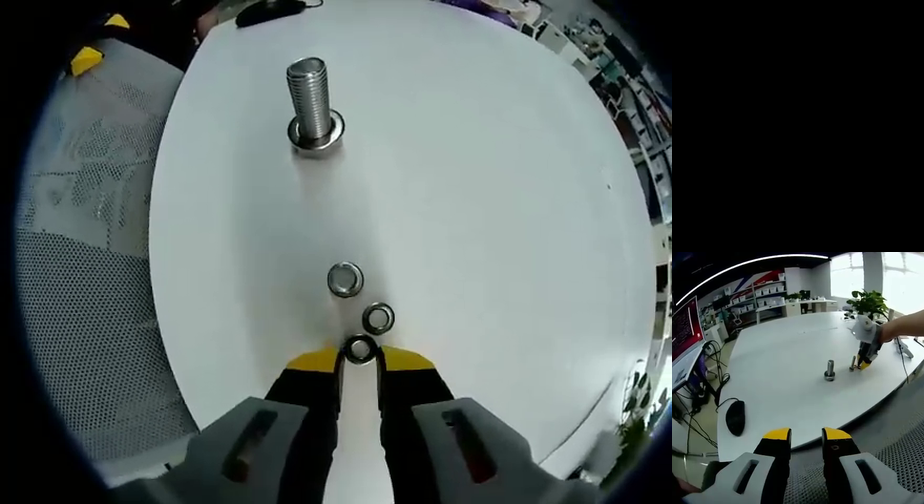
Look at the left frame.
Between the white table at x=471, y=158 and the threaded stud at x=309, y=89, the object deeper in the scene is the white table.
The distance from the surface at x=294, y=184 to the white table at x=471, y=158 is 0.135 metres.
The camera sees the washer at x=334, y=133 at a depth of 0.125 metres.
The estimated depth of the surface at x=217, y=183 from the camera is 0.139 metres.
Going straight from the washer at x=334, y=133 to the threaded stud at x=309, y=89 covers 0.041 metres.
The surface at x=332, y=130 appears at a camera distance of 0.125 metres.
